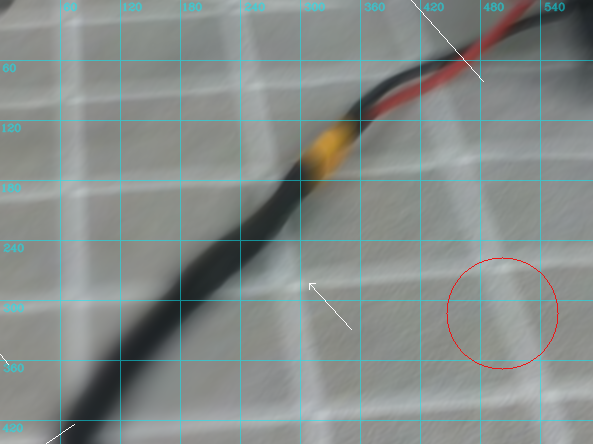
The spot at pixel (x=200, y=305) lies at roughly 29.8 centimeters from the camera.
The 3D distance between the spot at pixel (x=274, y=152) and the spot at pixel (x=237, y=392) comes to 8.0 centimeters.
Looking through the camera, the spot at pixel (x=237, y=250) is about 30.5 centimeters away.
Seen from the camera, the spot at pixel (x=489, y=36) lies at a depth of 36.5 centimeters.
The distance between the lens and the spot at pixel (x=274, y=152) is 33.8 centimeters.
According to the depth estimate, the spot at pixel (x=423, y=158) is 33.7 centimeters from the camera.
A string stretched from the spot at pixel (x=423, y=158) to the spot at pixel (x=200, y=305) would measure 7.5 centimeters.
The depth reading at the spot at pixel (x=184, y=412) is 27.5 centimeters.
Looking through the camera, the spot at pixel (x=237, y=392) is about 27.9 centimeters away.
